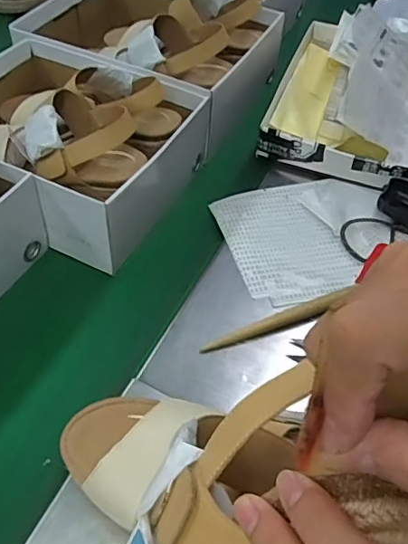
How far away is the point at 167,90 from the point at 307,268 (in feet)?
0.88

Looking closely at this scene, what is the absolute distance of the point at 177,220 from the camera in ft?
2.05

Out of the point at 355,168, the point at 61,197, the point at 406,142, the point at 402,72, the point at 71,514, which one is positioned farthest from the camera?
the point at 402,72

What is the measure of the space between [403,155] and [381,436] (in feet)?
1.96

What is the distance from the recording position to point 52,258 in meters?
0.59

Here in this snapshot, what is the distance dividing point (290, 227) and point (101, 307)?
0.753ft

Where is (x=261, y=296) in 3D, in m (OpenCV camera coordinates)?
(0.059, 0.025, 0.551)

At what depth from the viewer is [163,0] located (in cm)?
82.7

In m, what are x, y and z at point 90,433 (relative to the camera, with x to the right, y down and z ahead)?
(-0.084, 0.118, 0.396)

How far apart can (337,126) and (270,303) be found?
26.6 cm

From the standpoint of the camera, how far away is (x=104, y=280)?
0.57m

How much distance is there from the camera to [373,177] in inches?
25.54

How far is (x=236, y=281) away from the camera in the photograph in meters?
0.56

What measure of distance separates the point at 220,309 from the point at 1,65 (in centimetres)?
42.9

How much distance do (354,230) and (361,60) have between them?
0.27 m

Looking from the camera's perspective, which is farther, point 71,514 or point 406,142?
point 406,142

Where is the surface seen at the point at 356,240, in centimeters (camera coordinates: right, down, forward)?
(17.0, -3.6, 60.2)

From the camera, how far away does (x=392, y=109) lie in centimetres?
72.3

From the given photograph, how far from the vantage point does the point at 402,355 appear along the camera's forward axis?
0.14 meters

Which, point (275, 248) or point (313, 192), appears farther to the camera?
point (313, 192)

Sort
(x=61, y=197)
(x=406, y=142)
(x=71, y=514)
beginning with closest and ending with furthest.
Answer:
(x=71, y=514) → (x=61, y=197) → (x=406, y=142)

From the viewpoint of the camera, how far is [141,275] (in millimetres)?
568

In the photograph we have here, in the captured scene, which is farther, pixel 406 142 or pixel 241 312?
pixel 406 142
